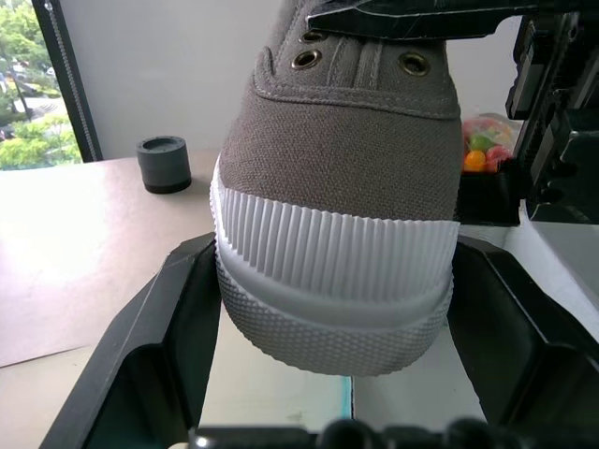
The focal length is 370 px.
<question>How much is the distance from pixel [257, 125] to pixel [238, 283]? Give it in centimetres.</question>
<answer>3.4 cm</answer>
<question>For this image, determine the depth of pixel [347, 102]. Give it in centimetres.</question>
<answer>7.5 cm</answer>
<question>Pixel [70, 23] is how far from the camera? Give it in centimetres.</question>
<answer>77.0 cm</answer>
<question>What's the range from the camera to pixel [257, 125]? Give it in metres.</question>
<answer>0.079 m</answer>
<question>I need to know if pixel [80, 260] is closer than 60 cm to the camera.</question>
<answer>yep</answer>
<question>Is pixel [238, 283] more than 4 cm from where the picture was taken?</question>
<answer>yep</answer>
